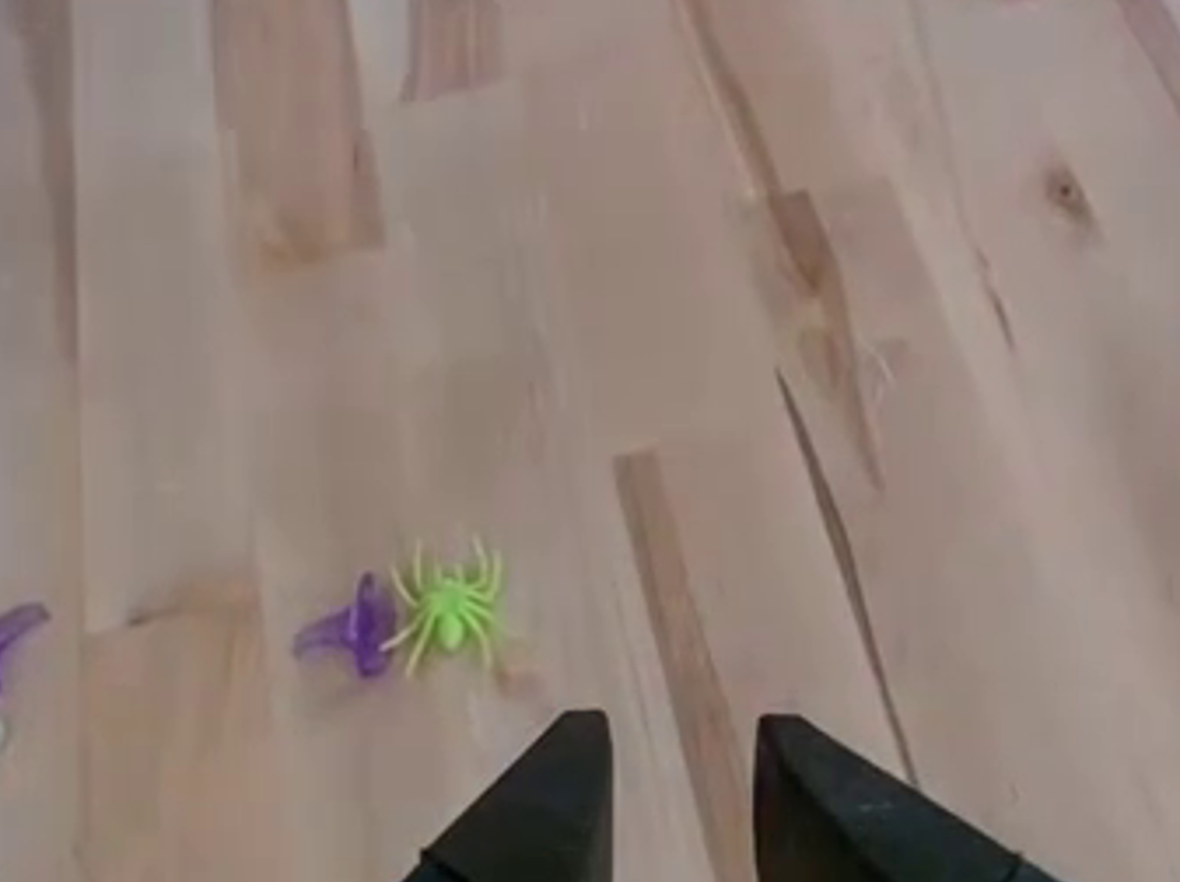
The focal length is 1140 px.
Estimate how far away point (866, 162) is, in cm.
29.5
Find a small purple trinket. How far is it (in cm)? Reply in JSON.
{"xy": [351, 628], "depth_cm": 25.9}
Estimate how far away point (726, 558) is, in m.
0.257
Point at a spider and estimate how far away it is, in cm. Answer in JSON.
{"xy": [453, 593], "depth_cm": 26.0}
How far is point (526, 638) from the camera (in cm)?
25.5
